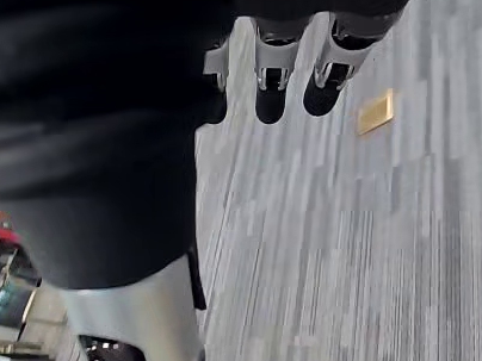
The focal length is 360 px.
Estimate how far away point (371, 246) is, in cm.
85.5
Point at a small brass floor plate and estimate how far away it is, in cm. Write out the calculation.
Location: (375, 110)
Endpoints: (357, 124), (392, 103)
Size in pixels = √((392 − 357)² + (124 − 103)²) = 41 px
Actual size ≈ 10.7 cm
Depth = focal length × actual size / size in pixels = 360 × 10.7 / 41 = 94.0 cm
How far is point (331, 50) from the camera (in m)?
0.142
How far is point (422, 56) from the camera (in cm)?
91.2
